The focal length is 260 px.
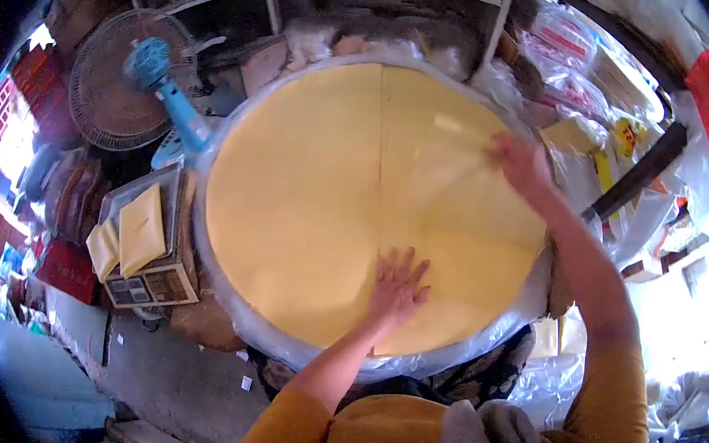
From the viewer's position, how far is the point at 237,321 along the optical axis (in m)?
0.461

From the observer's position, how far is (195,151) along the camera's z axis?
1.912 ft

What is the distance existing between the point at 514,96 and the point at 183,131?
98.9 cm

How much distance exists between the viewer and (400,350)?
1.525 ft

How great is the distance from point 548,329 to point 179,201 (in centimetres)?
105.4

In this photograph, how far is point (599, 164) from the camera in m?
0.476

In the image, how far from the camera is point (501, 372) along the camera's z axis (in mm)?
443

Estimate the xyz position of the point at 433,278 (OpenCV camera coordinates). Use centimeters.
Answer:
(15.9, 11.6, 50.7)

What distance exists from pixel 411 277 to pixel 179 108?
719 mm

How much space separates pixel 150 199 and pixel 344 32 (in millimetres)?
818

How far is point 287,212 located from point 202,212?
212mm

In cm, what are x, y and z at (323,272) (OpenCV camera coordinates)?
(-7.3, 11.9, 59.8)

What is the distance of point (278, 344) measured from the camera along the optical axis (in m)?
0.452

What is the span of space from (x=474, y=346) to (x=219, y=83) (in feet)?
3.201

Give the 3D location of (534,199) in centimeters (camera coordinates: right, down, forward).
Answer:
(23.4, -3.1, 28.4)

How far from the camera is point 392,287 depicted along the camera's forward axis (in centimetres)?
48.8

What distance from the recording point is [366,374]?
1.457 feet

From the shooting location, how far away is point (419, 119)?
0.678 metres
